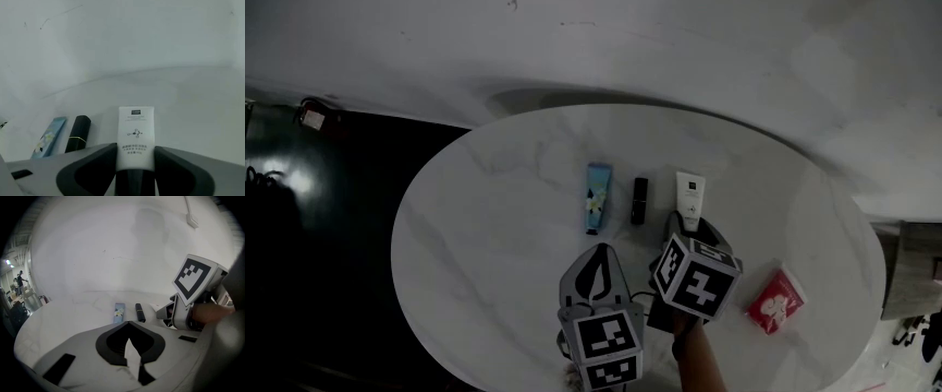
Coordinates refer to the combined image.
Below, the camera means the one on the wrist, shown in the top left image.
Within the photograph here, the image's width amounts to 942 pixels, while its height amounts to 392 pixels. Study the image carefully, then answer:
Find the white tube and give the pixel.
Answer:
(136, 130)

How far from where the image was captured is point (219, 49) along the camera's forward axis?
0.15 m

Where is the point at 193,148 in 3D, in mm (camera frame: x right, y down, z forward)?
(77, 58, 92)

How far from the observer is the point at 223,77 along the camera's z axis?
5.64 inches

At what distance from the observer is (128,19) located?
164 millimetres

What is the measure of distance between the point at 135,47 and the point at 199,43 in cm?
13.8

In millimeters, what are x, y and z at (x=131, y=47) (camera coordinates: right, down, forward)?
(18, -105, 200)

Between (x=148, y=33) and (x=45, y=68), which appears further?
(x=45, y=68)

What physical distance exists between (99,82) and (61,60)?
0.12 metres

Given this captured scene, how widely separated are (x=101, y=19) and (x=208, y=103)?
24.4 cm

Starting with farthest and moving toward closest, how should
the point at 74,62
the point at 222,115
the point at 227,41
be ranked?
1. the point at 74,62
2. the point at 227,41
3. the point at 222,115

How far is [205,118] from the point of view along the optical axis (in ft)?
0.35

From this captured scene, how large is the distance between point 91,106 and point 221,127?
0.21 meters

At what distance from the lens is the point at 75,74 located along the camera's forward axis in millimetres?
272

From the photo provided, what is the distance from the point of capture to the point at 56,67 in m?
0.27

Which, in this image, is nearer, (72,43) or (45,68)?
(72,43)

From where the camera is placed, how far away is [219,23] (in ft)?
0.38

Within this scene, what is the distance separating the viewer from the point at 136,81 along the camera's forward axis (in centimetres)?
20.7
